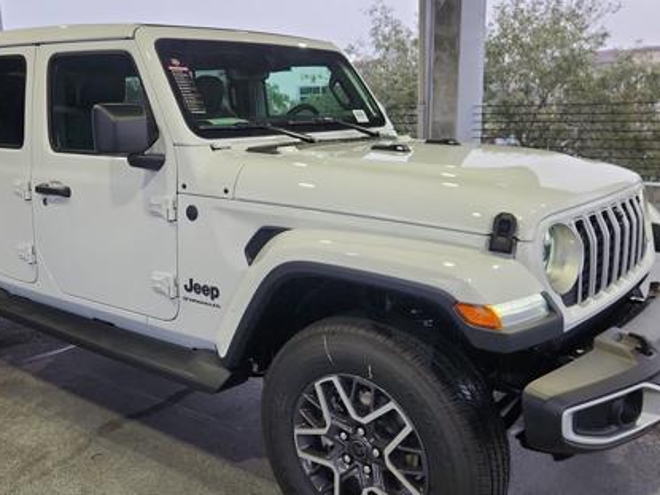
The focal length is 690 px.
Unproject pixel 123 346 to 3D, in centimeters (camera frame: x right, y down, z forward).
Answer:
(-83, 40, 269)

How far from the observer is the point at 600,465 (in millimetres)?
2870

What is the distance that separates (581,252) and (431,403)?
619mm

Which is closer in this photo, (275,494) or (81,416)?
(275,494)

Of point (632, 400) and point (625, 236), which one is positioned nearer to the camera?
point (632, 400)

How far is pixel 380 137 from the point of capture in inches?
123

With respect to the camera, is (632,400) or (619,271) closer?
(632,400)

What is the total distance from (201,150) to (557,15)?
12209 mm

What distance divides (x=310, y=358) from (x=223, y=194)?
65 cm

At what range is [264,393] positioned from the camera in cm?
225

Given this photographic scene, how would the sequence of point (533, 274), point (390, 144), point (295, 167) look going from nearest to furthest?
point (533, 274) < point (295, 167) < point (390, 144)

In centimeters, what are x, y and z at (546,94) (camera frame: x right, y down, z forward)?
(387, -276, 1288)

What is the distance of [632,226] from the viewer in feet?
8.06

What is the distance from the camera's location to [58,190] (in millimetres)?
2822

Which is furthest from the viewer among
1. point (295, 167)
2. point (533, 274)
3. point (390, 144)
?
point (390, 144)

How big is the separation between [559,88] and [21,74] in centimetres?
1148

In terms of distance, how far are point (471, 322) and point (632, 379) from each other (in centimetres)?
47

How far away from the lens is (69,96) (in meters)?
2.88

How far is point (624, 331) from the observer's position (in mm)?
2078

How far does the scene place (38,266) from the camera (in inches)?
120

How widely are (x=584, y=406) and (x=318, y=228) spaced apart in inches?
35.0

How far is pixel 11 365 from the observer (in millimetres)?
3715

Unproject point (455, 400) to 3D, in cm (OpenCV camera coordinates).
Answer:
(34, 42, 190)
